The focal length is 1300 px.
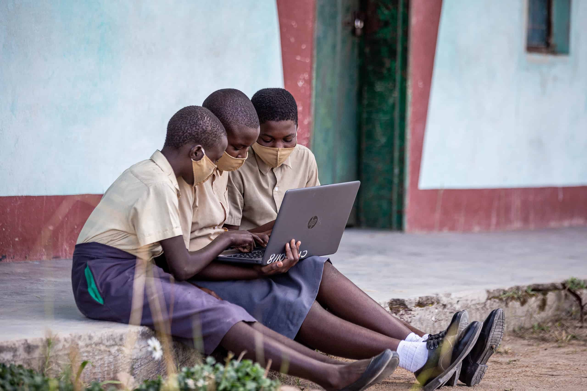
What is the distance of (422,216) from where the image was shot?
11.1 meters

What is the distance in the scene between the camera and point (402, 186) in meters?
10.9

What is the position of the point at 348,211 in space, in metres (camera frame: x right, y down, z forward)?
(0.23, 0.06, 5.30)

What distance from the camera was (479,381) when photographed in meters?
5.35

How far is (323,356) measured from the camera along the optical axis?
447cm

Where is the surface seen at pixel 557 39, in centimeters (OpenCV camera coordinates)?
(256, -152, 1259)

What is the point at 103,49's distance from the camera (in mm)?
7621

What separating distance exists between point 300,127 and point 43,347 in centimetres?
561

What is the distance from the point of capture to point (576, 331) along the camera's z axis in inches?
285

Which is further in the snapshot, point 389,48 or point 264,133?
point 389,48

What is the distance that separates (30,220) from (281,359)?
332 cm

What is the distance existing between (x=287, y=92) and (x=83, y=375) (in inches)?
76.8

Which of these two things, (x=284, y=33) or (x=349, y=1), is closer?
(x=284, y=33)

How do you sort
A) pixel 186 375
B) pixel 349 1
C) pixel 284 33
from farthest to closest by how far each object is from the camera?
pixel 349 1
pixel 284 33
pixel 186 375

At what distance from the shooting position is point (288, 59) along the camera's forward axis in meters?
9.40

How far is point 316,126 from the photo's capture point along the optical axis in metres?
10.8

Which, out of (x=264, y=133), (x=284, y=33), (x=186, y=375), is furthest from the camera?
(x=284, y=33)

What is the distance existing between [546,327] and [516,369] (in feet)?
4.71

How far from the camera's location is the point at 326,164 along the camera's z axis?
10977 millimetres

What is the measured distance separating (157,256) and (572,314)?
11.2 feet

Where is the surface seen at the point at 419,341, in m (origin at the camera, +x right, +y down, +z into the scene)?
(0.48, 0.56, 4.95)

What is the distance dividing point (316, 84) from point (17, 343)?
22.2 ft

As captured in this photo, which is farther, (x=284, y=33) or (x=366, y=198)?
(x=366, y=198)
